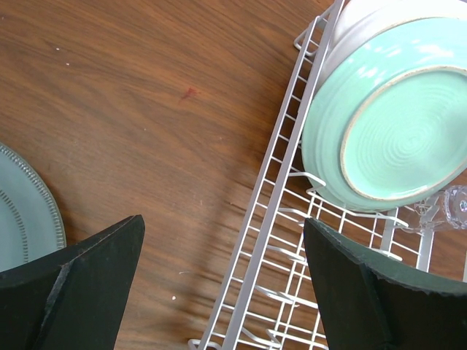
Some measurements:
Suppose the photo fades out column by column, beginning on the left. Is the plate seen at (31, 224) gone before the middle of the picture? yes
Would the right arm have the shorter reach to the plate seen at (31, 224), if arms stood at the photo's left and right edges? no
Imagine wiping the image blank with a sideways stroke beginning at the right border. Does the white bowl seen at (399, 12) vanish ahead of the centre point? yes
